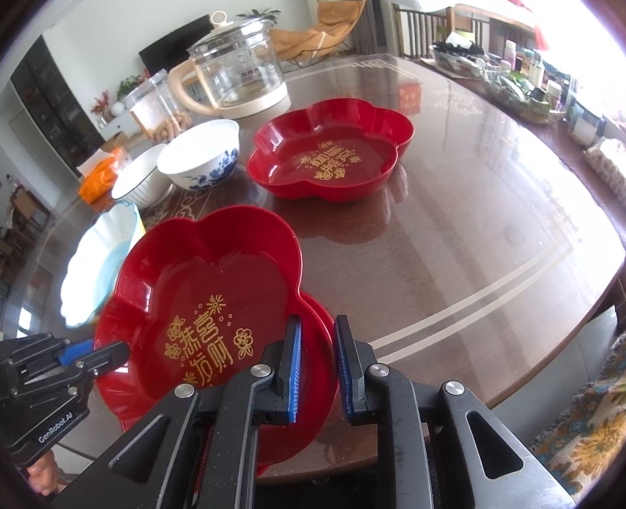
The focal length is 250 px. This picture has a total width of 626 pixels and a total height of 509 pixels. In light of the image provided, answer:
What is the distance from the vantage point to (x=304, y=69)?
1.660 ft

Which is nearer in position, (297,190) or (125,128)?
(297,190)

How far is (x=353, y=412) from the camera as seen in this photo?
0.065 metres

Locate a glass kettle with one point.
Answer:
[234,75]

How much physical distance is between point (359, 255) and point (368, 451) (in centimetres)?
15.1

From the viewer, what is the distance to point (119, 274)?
0.498 ft

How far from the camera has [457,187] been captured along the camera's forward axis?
21.8 centimetres

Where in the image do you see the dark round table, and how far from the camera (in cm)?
(456, 240), 18.9 cm

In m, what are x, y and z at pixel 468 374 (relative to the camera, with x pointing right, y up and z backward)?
(0.108, -0.083, -0.134)

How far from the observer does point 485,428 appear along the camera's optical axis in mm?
47

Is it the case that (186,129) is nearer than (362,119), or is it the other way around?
(362,119)

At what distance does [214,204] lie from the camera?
281mm

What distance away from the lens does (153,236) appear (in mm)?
166

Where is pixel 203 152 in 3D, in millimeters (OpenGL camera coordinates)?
(-152, 143, -305)

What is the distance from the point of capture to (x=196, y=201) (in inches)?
11.57

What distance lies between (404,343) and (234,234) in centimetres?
14.3

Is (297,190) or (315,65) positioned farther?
(315,65)

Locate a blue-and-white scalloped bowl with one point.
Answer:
(96, 265)

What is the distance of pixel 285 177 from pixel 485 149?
255 mm

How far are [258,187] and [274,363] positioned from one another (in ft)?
0.754
